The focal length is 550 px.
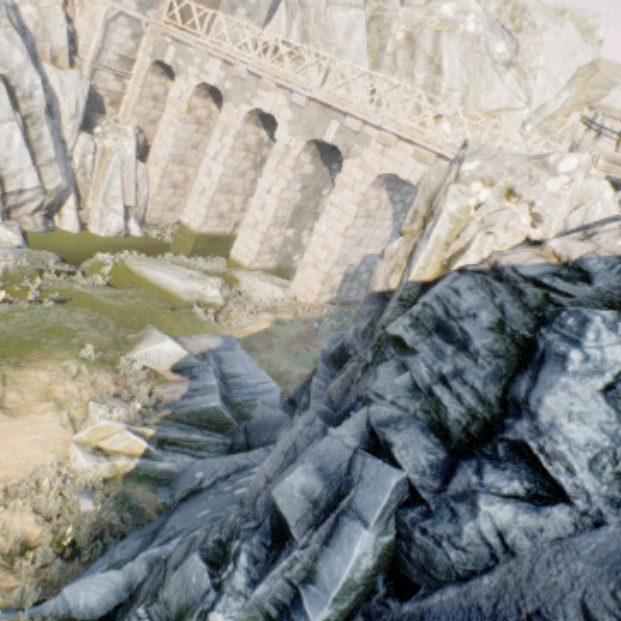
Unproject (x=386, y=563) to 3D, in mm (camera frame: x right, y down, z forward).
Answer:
(635, 2093, 4979)

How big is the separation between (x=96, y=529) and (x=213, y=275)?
1146cm

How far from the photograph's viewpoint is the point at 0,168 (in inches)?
690

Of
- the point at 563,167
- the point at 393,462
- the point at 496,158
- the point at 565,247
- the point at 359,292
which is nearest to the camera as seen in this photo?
the point at 393,462

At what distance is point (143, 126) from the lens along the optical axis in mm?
24031

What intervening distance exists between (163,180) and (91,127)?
365 centimetres

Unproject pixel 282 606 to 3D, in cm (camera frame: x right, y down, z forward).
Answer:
(-27, 260, 530)

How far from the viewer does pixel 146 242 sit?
881 inches

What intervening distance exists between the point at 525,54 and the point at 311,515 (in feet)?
119

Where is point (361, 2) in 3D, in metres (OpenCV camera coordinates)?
(3.01, -18.36, 30.66)

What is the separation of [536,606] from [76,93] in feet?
71.7

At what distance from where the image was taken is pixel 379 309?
810cm

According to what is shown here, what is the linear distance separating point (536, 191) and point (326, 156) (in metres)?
14.6

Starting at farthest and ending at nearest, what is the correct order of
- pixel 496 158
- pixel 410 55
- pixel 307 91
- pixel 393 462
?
1. pixel 410 55
2. pixel 307 91
3. pixel 496 158
4. pixel 393 462

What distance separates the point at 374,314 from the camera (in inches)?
320

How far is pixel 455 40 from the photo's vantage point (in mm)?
31953

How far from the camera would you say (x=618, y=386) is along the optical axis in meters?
4.60

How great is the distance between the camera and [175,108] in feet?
71.5

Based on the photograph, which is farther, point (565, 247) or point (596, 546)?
point (565, 247)

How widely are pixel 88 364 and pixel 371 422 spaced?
8.14m

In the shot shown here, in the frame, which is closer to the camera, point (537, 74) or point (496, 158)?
point (496, 158)

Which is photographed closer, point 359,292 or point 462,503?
point 462,503

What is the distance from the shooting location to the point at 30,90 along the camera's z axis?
58.3ft
